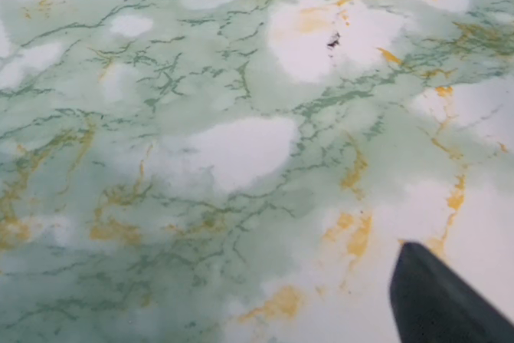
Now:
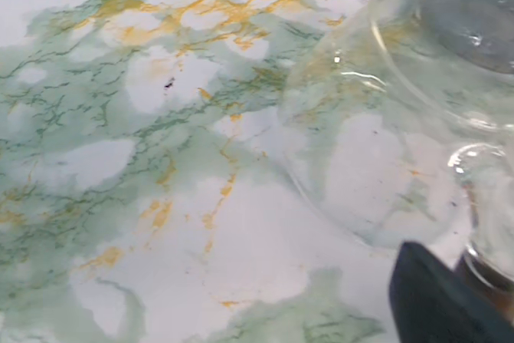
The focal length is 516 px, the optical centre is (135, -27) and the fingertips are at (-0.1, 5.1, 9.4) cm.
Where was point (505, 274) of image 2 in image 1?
out of view
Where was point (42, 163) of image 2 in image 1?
[159, 148]
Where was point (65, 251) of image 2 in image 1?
[211, 290]
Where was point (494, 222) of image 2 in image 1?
out of view
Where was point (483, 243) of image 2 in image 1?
out of view
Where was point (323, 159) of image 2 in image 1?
out of view
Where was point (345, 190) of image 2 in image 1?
out of view
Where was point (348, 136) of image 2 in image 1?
out of view
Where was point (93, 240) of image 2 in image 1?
[253, 274]
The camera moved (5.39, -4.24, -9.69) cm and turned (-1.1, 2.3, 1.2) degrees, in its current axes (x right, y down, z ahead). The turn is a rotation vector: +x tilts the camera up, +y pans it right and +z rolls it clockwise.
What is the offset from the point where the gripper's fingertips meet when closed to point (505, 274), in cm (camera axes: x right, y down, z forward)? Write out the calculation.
In image 1: out of view, so can't triangulate
Estimated depth ≈ 16.9 cm
Right of the camera ≈ 12.1 cm
Down from the camera ≈ 9.3 cm
From the fingertips = (right, down, depth) - fingertips = (12.1, 9.3, 16.9) - (-0.1, 5.1, 9.4) = (12.2, 4.2, 7.5) cm
Would closing now pinch that exact spot? no
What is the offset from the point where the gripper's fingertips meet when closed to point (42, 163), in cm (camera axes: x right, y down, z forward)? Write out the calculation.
In image 1: (159, 148)
Lens distortion: small
Corrected for the turn = (159, 148) rotated by (1.1, -2.3, -1.2) degrees = (142, 137)
Disparity in x = 142 - 42 = 100 px
Pixels from centre = 142 - 135 = 7 px
Depth = (focal length * move right - pixels from centre * move ahead) / disparity = (516 * 5.39 - 7 * (-9.69)) / 100 = (2781.24 - (-67.83)) / 100 = 2849.07 / 100 = 28.5 cm
Right of the camera ≈ -5.1 cm
Down from the camera ≈ 9.8 cm
From the fingertips = (right, down, depth) - fingertips = (-5.1, 9.8, 28.5) - (-0.1, 5.1, 9.4) = (-5.0, 4.7, 19.1) cm
Would closing now pinch that exact spot? no
